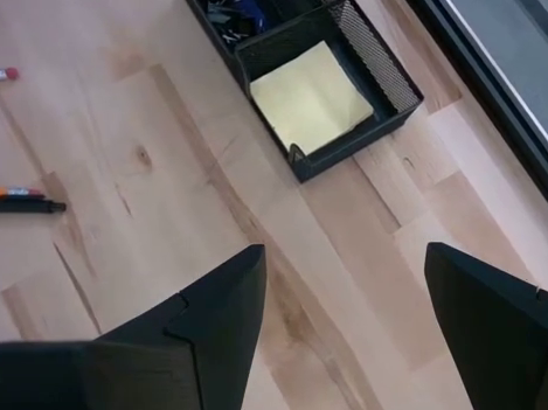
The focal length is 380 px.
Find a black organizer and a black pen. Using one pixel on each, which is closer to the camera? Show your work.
Black organizer: at (311, 18), depth ≈ 29.9 cm
Black pen: at (7, 205), depth ≈ 27.2 cm
Depths: 27.2 < 29.9
Closer: black pen
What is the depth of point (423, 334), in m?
0.29
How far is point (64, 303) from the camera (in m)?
0.27
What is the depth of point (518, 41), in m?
1.37
